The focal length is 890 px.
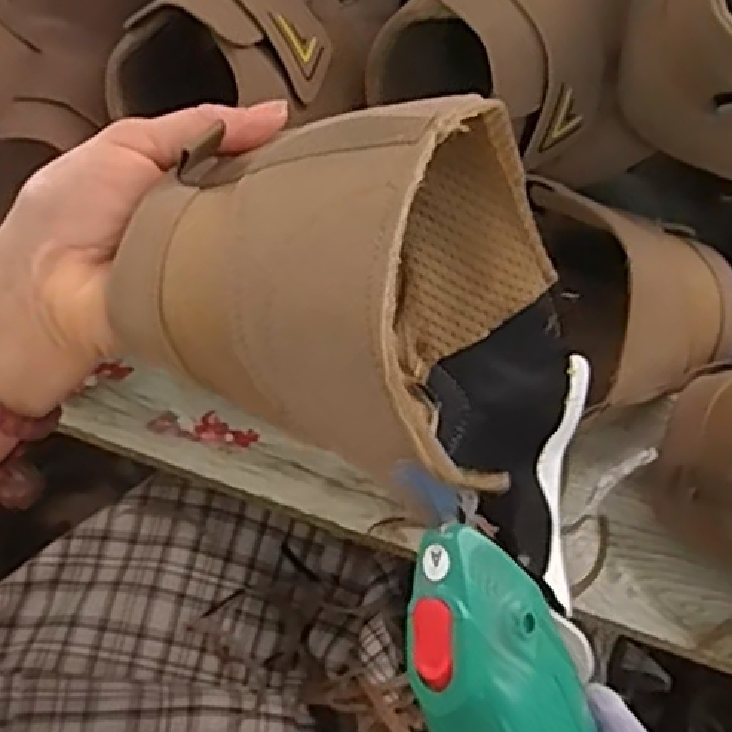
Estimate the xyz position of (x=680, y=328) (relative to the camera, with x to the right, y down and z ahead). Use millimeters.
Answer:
(180, -21, 506)

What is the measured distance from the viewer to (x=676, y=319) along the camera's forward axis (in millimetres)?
500

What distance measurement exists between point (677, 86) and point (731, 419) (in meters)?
0.17

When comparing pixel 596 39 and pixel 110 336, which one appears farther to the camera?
pixel 596 39

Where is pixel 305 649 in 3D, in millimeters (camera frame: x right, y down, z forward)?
(-41, 192, 598)

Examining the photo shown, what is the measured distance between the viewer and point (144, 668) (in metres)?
0.54

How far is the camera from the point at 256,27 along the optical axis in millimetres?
487

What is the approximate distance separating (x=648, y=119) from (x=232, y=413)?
305 mm

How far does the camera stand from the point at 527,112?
1.561 ft

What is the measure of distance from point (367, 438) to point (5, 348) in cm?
13.7

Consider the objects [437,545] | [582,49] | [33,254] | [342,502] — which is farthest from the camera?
[342,502]

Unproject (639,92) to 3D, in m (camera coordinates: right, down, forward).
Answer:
(0.148, -0.148, 0.482)

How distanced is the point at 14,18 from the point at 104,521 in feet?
1.01

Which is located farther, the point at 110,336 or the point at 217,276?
the point at 110,336

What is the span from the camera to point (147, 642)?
54.4cm

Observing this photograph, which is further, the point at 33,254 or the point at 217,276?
the point at 33,254

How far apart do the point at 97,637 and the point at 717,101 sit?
18.00 inches

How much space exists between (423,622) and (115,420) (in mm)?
361

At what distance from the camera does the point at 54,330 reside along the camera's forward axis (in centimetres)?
30.3

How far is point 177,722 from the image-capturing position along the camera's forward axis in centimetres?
51.1

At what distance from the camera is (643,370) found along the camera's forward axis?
1.625ft

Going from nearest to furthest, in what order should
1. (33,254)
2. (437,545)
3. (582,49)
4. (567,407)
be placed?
(437,545) < (33,254) < (567,407) < (582,49)

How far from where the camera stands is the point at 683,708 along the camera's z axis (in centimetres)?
94.6
